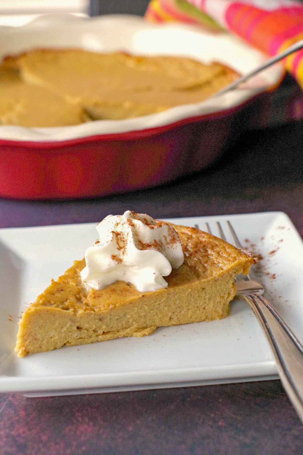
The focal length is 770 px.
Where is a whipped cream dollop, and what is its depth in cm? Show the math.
Location: (132, 253)
Edges: (85, 261), (180, 244)
Apparent span = sqrt((180 - 85)^2 + (261 - 244)^2) = 97 px
Real span: about 4.8 cm
Distance = focal length * real span / apparent span = 770 * 4.8 / 97 = 38.1 cm
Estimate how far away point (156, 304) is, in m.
0.383
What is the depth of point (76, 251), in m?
0.445
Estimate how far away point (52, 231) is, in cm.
45.4
